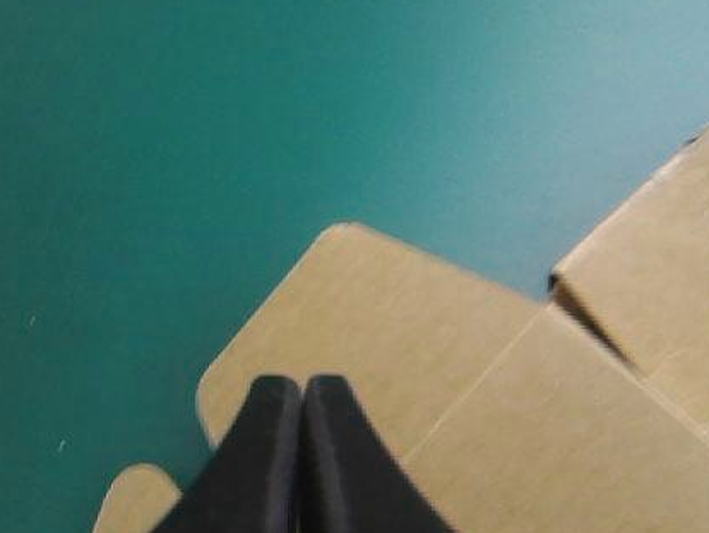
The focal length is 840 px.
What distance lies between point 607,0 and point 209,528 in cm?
51.7

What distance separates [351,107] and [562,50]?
5.19 inches

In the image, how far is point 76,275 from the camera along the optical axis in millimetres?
512

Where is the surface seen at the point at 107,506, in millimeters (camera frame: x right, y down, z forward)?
(-129, 124, 442)

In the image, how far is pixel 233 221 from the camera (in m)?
0.51

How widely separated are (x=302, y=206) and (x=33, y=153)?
0.648 feet

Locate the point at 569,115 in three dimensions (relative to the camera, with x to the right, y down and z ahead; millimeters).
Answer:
(125, -88, 502)

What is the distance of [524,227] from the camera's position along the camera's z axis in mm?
477

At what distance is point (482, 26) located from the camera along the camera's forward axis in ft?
1.77

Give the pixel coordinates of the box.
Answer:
[567, 424]

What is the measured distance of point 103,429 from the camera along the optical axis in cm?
46.7

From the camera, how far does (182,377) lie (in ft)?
1.55

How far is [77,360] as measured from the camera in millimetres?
487

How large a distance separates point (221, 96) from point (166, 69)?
0.05 m

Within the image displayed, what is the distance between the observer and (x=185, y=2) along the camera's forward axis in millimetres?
593
